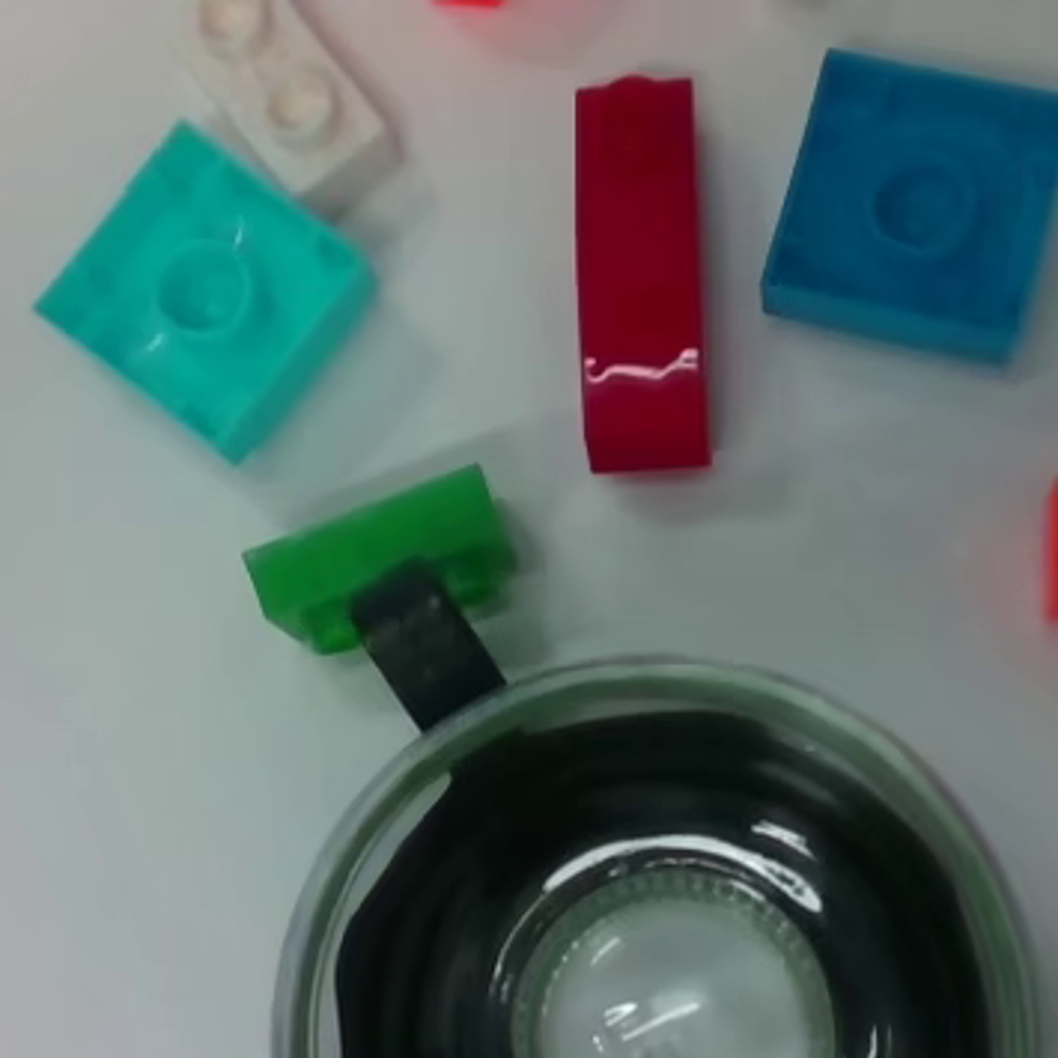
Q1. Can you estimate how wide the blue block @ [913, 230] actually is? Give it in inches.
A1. approximately 1.2 inches

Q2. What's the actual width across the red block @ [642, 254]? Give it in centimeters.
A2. approximately 1.5 centimeters

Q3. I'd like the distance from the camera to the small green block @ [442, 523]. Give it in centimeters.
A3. approximately 21.8 centimeters

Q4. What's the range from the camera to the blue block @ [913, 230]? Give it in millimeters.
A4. approximately 223 millimeters

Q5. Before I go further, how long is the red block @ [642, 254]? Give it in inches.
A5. approximately 2.0 inches

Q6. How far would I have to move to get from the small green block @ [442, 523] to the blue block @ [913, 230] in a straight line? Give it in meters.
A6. approximately 0.068 meters

